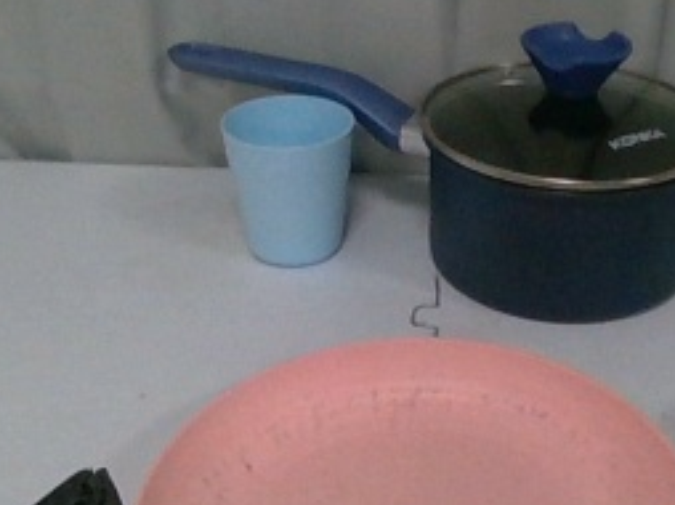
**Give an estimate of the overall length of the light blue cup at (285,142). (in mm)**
Approximately 102 millimeters

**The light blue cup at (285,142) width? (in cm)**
Approximately 6.3 centimeters

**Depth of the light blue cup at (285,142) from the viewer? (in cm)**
Approximately 64.1 centimeters

